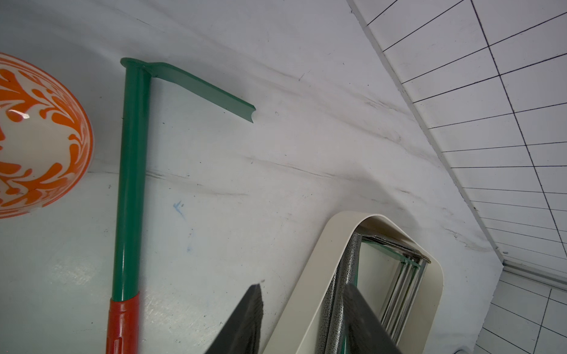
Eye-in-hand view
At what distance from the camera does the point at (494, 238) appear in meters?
0.588
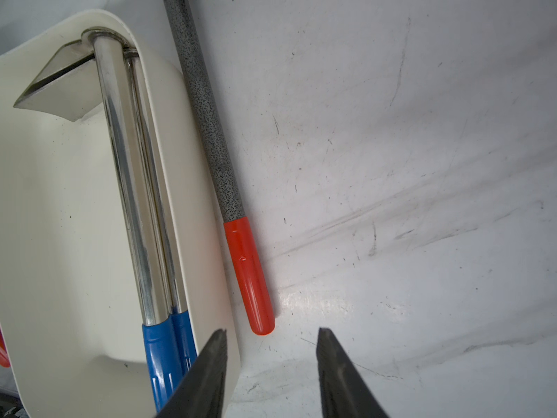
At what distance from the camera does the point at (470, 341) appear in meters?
0.205
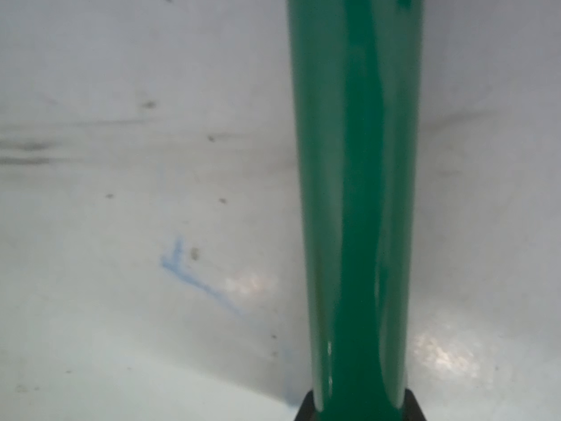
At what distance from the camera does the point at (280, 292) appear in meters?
0.082
